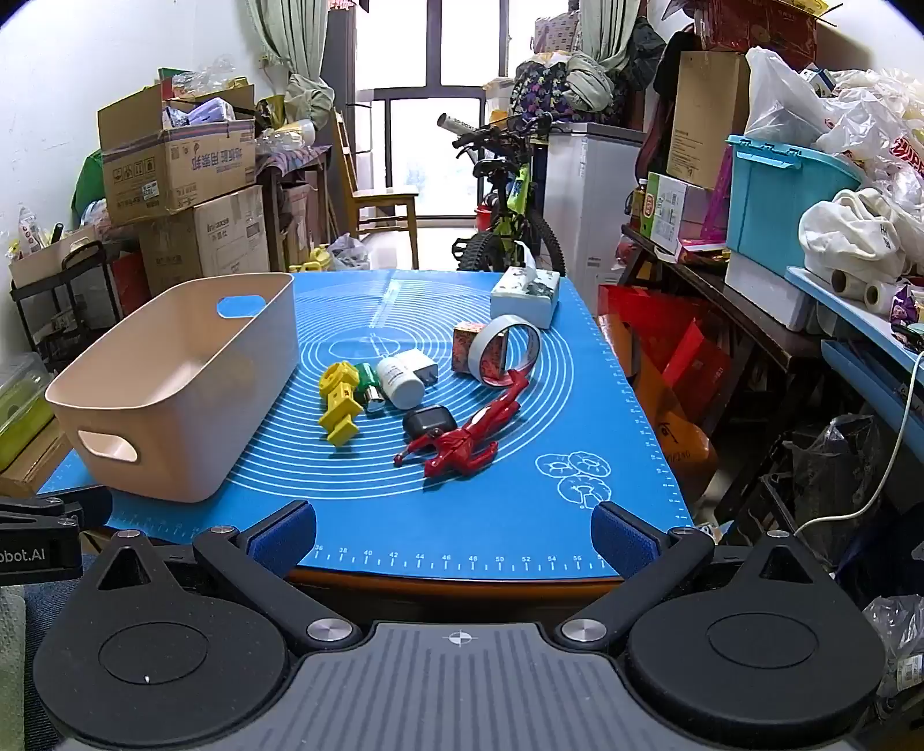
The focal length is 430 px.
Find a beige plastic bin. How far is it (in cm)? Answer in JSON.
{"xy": [161, 405], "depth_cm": 25.8}
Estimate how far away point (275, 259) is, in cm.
141.6
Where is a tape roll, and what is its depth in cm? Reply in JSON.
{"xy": [505, 322], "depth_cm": 45.1}
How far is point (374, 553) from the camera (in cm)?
30.7
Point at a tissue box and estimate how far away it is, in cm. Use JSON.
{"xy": [521, 296], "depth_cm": 60.5}
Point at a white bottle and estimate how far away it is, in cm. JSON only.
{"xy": [402, 387], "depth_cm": 43.7}
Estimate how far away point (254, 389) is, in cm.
38.8
